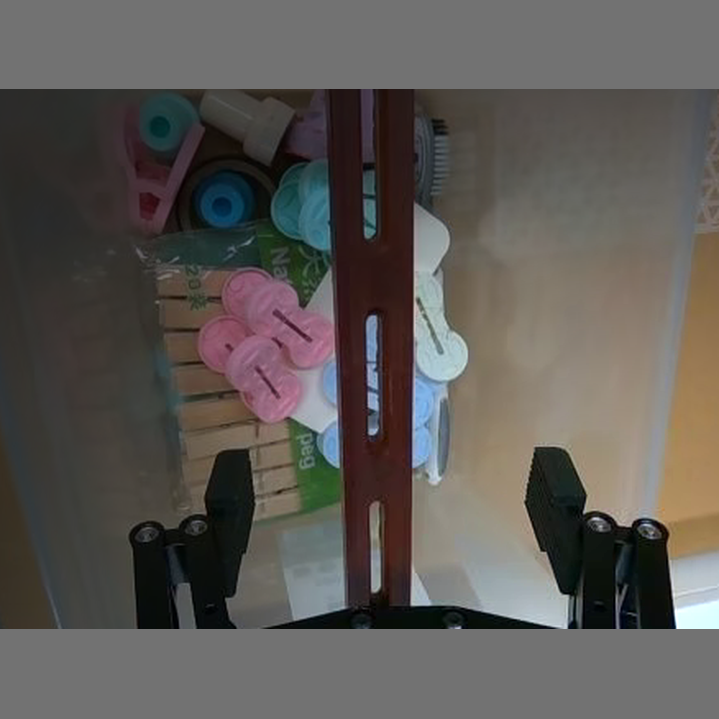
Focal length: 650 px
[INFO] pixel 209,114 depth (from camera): 28.3 centimeters
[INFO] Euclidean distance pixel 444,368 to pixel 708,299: 18.0 centimeters
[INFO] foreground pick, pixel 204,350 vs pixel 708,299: Pixel 204,350
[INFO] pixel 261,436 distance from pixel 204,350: 5.1 centimeters
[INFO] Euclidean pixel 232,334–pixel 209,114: 9.5 centimeters
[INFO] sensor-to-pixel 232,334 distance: 28.4 centimeters
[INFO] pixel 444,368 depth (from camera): 29.5 centimeters
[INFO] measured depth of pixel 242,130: 28.5 centimeters
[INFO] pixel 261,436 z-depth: 30.8 centimeters
